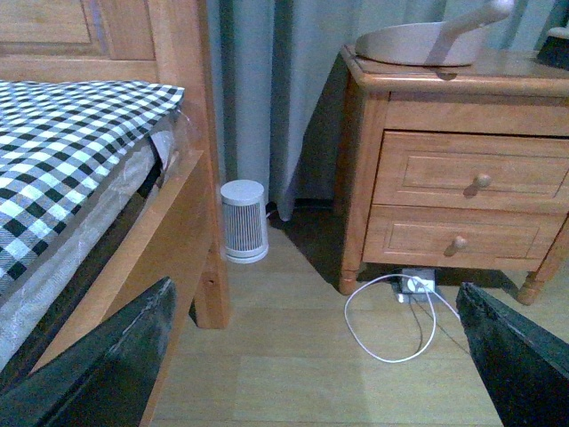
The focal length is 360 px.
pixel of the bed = 72,133
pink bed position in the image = Not in the image.
